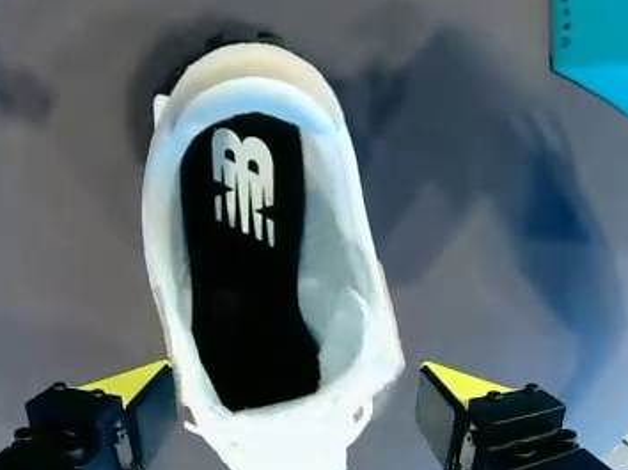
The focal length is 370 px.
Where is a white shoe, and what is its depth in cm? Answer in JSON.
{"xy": [263, 266], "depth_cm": 19.3}
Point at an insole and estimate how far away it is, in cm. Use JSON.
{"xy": [243, 167], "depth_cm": 17.2}
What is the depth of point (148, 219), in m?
0.128
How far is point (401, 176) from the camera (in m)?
0.235
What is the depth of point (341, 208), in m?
0.145
